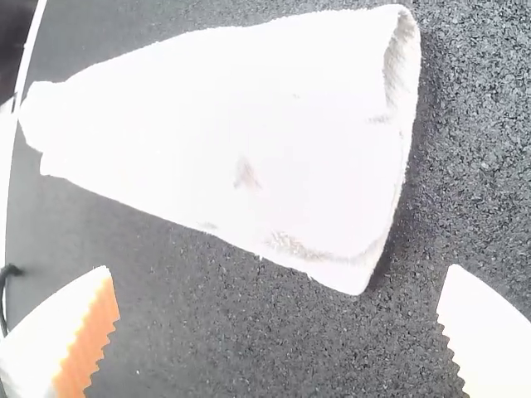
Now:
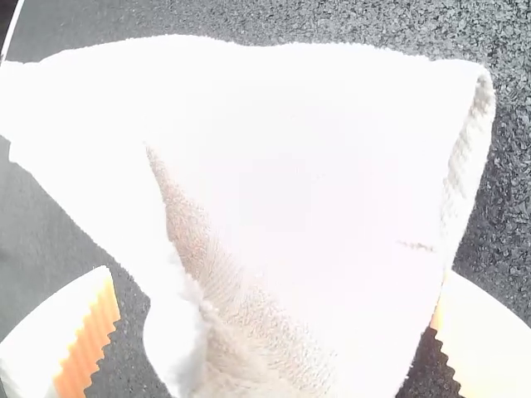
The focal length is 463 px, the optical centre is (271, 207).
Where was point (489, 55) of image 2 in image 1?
[414, 2]
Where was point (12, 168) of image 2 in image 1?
[44, 181]
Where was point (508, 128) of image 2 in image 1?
[431, 44]
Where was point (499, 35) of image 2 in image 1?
out of view
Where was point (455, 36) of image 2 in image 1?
out of view
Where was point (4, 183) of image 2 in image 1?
[35, 199]
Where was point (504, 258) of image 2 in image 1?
[444, 125]
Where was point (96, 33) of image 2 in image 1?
[120, 47]
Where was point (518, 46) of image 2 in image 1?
out of view
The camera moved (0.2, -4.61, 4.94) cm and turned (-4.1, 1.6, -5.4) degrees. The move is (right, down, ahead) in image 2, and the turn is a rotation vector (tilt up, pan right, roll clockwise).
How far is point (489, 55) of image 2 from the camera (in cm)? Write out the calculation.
In image 1: (414, 2)
Lens distortion: too large to triangulate
Depth ≈ 10.3 cm
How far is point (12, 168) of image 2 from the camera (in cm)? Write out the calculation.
In image 1: (44, 181)
Lens distortion: too large to triangulate
Depth ≈ 41.7 cm
